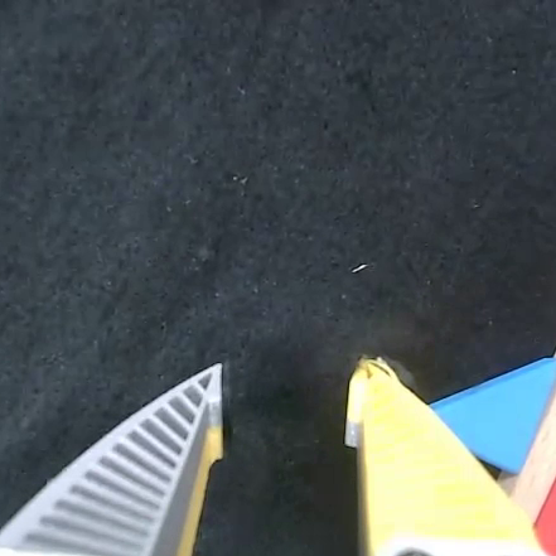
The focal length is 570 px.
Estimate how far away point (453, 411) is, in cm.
15.4
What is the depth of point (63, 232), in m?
0.150
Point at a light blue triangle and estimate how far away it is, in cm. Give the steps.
Pixel: (502, 414)
Edge pixels: (492, 378), (525, 460)
Apparent size = √((525 - 492)² + (460 - 378)²) = 88 px
Actual size ≈ 2.3 cm
Depth = focal length × actual size / apparent size = 570 × 2.3 / 88 = 14.9 cm
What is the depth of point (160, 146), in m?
0.154
